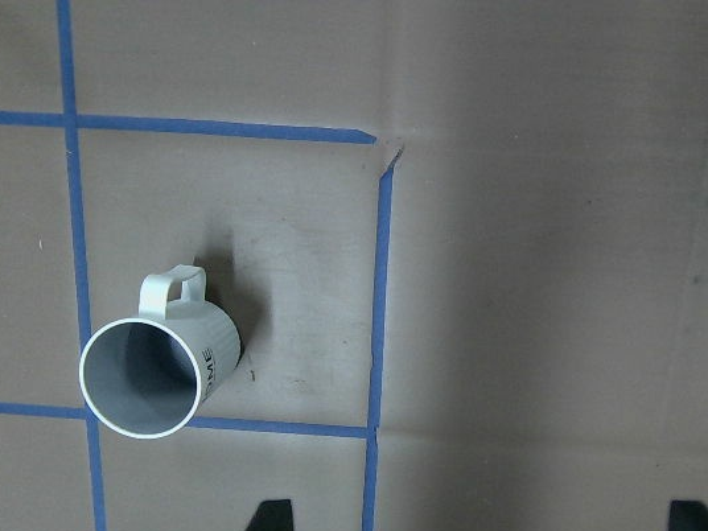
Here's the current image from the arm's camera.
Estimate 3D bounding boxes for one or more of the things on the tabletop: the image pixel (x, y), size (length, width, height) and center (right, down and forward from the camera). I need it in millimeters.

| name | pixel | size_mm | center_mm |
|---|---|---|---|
| white mug | [144, 375] | [104, 84, 89] | [-131, 63, 473] |

